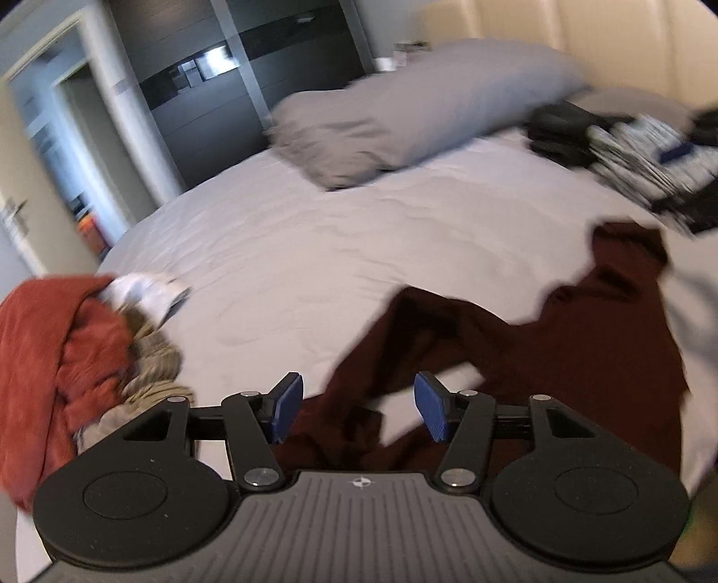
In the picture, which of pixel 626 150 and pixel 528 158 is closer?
pixel 626 150

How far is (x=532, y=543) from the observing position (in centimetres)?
3.9

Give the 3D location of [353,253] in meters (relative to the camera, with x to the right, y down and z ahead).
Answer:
(-0.013, -0.072, 0.516)

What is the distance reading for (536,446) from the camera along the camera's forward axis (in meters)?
0.068

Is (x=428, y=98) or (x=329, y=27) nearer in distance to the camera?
(x=428, y=98)

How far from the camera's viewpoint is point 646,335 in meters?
0.249

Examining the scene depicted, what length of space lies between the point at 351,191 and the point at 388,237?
0.799 feet

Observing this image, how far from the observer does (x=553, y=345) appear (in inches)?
11.13

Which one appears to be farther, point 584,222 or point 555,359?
point 584,222

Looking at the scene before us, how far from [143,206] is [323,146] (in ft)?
11.170

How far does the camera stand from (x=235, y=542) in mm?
42

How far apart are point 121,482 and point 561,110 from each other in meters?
0.825

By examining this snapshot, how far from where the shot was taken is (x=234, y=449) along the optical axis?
70mm

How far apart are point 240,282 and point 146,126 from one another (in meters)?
2.146

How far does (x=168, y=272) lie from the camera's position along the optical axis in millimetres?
709

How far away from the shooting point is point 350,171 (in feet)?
2.355

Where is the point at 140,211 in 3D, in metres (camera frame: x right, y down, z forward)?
(-2.499, -1.007, 3.105)

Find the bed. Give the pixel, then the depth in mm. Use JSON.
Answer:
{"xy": [278, 251], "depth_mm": 594}
